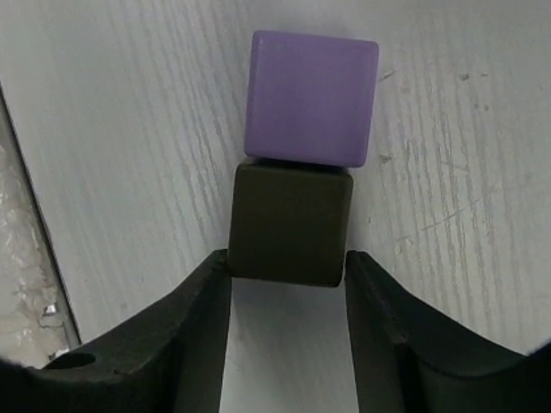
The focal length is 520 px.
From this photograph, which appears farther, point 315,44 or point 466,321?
point 466,321

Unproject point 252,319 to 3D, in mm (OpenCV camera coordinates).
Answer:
(-7, 35, 163)

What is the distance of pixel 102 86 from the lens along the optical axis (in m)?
0.150

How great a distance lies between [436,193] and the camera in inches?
5.92

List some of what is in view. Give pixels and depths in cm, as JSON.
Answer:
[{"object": "dark tan block", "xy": [289, 219], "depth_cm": 12.9}, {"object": "purple cube", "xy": [310, 99], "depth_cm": 12.0}]

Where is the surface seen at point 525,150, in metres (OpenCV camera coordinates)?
(0.072, -0.016, 0.146)

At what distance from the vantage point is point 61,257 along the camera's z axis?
163mm

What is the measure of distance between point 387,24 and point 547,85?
0.048 meters

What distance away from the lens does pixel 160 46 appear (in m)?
0.147

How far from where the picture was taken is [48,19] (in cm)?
14.7

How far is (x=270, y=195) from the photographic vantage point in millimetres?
128

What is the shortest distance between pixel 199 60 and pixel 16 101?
5.5cm

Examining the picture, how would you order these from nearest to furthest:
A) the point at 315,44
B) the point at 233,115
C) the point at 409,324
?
the point at 409,324 → the point at 315,44 → the point at 233,115

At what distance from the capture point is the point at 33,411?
4.2 centimetres

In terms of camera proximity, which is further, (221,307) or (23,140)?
(23,140)

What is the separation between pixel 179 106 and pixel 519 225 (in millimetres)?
105

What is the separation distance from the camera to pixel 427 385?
5.6cm

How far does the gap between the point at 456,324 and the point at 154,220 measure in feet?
0.321
